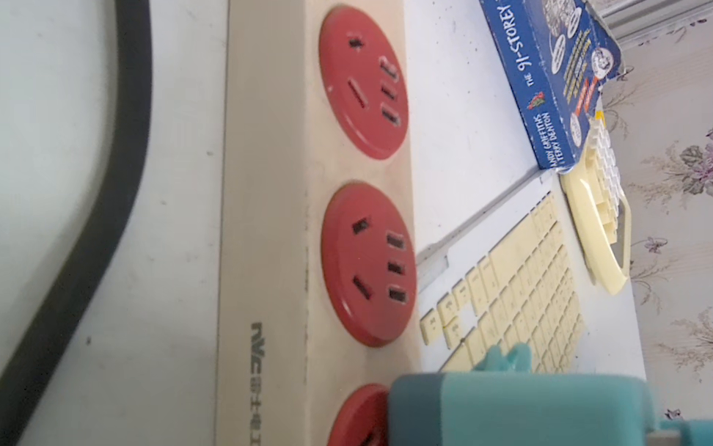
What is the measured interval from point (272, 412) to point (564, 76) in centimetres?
34.2

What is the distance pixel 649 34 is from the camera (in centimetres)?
75.8

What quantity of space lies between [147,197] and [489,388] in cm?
8.1

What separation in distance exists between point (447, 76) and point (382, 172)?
5.80 inches

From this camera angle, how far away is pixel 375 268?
0.118m

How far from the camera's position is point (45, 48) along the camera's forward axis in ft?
0.311

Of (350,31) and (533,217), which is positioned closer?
(350,31)

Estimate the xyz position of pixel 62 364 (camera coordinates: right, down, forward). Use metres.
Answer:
(-0.054, 0.024, 0.084)

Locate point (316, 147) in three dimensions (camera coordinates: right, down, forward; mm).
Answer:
(-10, -16, 114)

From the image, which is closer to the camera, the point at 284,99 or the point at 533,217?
the point at 284,99

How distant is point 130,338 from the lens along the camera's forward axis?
0.315 ft

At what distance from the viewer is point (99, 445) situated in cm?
8.6

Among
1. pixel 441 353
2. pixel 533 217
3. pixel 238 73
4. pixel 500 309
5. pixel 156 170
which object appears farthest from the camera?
pixel 533 217

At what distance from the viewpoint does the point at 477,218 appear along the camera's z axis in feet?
0.862

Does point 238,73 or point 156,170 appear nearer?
point 156,170

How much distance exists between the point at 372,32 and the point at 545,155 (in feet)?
0.865

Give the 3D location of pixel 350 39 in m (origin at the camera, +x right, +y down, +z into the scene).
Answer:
(-0.003, -0.045, 0.136)

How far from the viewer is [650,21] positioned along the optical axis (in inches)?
29.62

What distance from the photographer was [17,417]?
0.242 ft

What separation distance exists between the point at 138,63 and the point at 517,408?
10.3 cm

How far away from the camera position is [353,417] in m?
0.100

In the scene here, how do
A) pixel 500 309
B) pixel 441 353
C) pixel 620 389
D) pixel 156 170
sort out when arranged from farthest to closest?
pixel 500 309, pixel 441 353, pixel 156 170, pixel 620 389

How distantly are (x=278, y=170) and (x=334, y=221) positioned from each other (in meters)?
0.018
